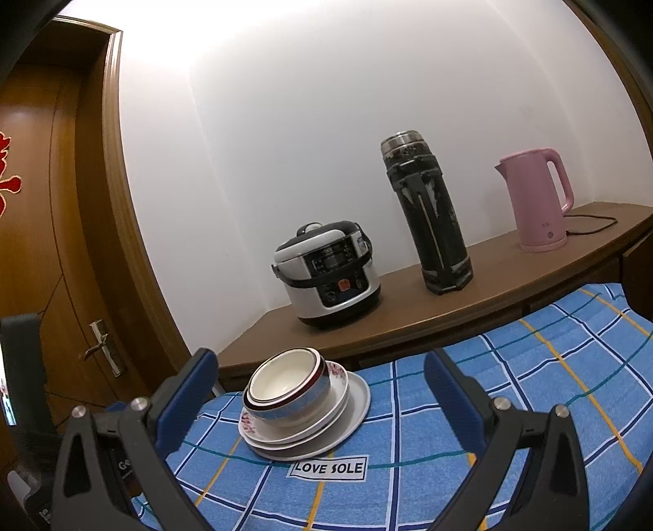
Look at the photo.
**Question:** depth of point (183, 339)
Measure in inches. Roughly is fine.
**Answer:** 21 inches

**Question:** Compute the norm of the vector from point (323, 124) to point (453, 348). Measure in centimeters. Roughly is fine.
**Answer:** 75 centimeters

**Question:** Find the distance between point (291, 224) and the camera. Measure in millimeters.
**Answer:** 832 millimeters

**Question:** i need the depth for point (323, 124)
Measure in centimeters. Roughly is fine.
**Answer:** 72 centimeters

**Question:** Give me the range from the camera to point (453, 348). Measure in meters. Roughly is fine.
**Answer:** 0.35 meters

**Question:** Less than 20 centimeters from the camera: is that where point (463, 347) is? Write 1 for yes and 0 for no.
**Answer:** 0

